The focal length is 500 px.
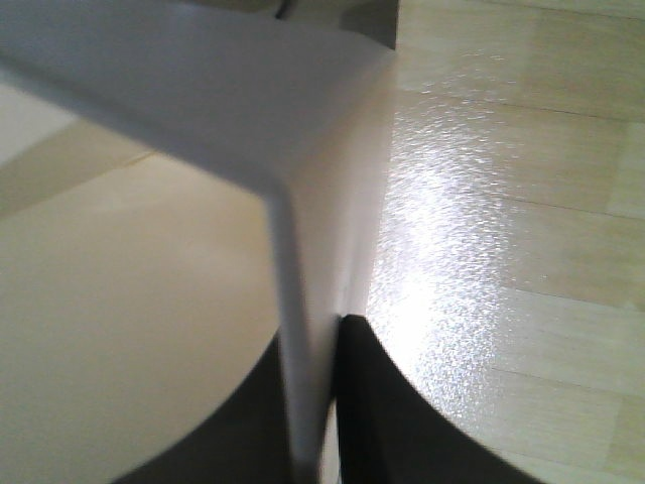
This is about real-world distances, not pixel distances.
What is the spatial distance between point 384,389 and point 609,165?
682 millimetres

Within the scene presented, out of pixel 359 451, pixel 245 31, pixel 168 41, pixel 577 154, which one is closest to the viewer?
pixel 359 451

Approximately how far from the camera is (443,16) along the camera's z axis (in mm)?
659

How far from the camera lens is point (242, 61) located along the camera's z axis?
0.103 metres

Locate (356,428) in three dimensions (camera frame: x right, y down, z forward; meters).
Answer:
(0.005, 0.029, 0.072)

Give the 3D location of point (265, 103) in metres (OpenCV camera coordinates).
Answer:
(-0.010, -0.020, 0.081)

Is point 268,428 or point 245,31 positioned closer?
point 268,428

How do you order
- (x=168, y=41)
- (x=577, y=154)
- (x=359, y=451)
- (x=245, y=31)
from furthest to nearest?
1. (x=577, y=154)
2. (x=245, y=31)
3. (x=168, y=41)
4. (x=359, y=451)

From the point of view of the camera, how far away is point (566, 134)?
25.87 inches

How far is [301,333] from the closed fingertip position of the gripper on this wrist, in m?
0.019

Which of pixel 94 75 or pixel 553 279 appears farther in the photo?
pixel 553 279

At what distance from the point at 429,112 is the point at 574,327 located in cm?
35.3

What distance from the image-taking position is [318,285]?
0.083 m

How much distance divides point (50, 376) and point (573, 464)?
733 millimetres

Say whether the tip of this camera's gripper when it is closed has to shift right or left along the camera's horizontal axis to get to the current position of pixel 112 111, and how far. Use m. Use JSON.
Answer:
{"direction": "left", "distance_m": 0.027}

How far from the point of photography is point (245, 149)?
63mm

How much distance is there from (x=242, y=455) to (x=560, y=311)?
2.337 ft

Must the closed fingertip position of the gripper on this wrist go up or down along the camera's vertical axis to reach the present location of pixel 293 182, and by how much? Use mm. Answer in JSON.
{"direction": "up", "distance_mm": 35}

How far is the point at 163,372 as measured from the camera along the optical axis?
0.803 feet

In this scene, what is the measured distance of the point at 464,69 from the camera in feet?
2.180

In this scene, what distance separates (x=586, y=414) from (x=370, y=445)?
0.766 m

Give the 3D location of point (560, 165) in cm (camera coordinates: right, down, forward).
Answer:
(31.0, -7.6, 66.3)

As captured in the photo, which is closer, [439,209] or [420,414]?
[420,414]

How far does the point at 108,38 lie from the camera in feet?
0.288

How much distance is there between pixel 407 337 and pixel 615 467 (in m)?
0.339

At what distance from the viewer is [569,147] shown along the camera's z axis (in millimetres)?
659

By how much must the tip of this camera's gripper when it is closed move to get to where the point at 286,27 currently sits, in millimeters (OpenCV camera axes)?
(-11, -86, 23)
